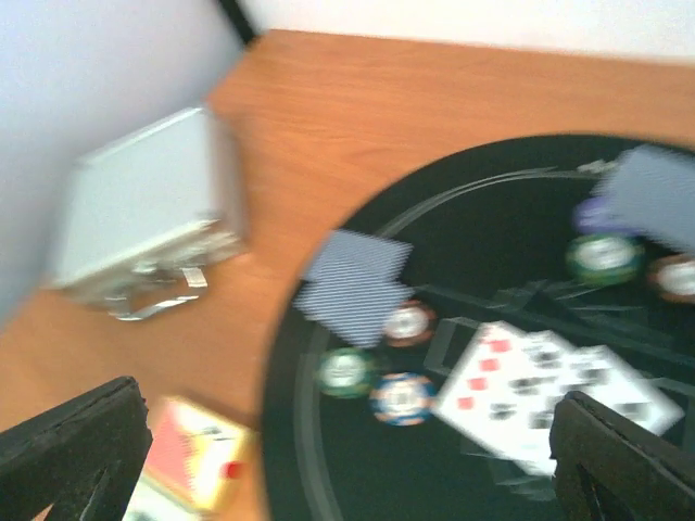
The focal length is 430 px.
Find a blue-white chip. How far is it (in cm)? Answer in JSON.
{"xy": [402, 398], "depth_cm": 33.2}
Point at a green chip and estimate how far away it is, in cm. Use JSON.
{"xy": [602, 259], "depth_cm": 32.4}
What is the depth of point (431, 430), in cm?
32.0
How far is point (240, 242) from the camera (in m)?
0.463
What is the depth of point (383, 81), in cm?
54.5
